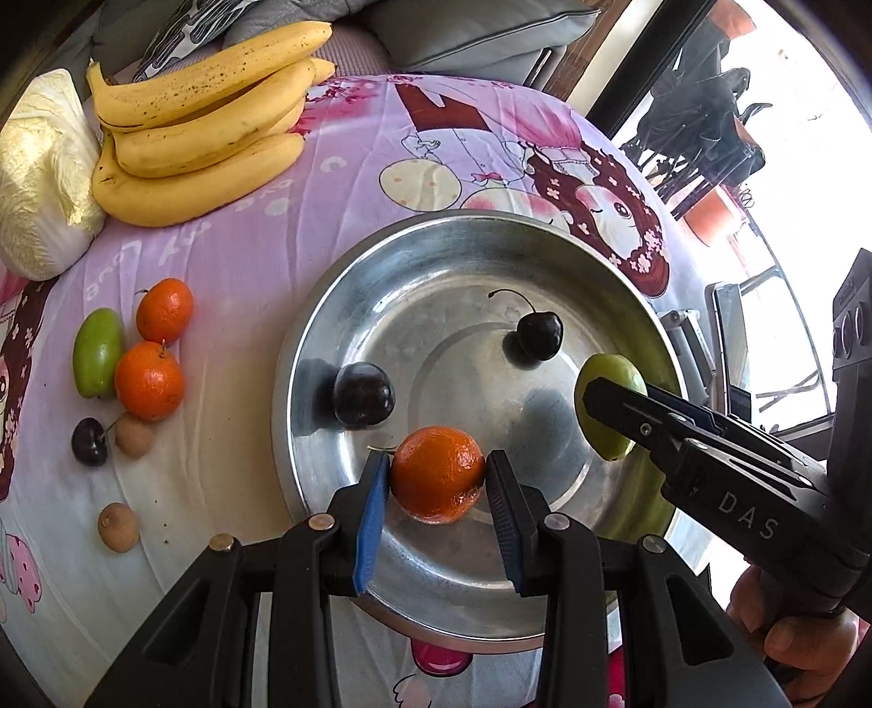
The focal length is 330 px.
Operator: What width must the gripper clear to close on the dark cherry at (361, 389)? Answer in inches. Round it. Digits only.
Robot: 1
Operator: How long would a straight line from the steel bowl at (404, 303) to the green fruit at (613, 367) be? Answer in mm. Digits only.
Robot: 114
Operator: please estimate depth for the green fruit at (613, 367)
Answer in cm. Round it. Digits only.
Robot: 14
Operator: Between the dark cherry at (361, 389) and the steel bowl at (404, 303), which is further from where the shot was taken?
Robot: steel bowl
